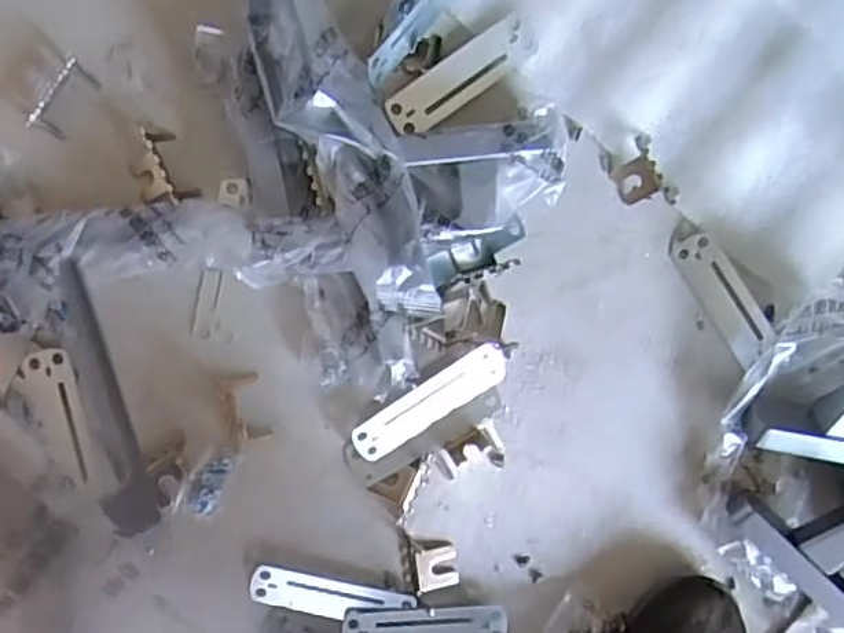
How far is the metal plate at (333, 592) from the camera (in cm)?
45.1
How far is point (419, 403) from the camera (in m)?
0.447
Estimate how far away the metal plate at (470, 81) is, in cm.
44.8
